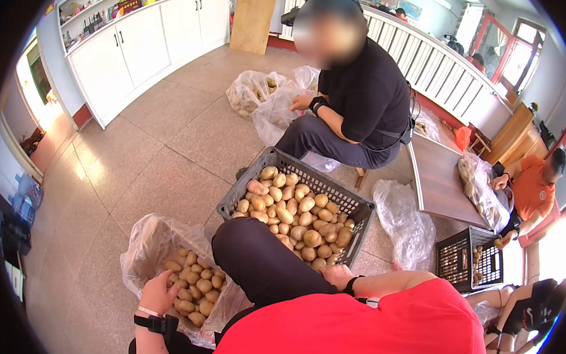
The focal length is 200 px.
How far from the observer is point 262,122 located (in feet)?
3.361

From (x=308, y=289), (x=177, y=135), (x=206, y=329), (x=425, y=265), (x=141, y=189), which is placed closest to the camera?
(x=308, y=289)

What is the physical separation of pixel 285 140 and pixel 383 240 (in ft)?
2.274

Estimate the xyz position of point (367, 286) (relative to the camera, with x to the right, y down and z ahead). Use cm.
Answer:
(21.6, 28.4, 41.4)

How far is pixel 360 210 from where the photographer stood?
0.725 metres

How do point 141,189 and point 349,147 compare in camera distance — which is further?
point 141,189

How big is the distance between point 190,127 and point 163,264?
2.854ft

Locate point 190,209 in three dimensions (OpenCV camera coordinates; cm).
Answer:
(-45.8, 15.7, 88.1)

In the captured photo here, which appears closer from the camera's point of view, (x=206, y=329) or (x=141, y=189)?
(x=206, y=329)

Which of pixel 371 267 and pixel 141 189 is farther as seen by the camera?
pixel 141 189

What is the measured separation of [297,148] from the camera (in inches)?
28.18

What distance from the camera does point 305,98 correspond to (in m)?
0.746

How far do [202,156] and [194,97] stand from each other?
645 millimetres

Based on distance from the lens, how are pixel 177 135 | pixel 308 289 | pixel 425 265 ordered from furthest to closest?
1. pixel 177 135
2. pixel 425 265
3. pixel 308 289

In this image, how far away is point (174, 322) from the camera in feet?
0.925

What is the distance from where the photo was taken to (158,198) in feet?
2.905

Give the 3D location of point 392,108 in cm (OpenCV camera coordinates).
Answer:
(35.8, -22.9, 54.1)

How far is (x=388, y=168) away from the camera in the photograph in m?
1.113

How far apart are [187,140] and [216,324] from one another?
1.029 meters

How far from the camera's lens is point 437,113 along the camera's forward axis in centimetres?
149.9

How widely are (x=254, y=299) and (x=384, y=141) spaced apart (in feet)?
2.296

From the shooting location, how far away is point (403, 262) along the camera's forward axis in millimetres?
742

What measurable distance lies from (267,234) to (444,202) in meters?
0.859
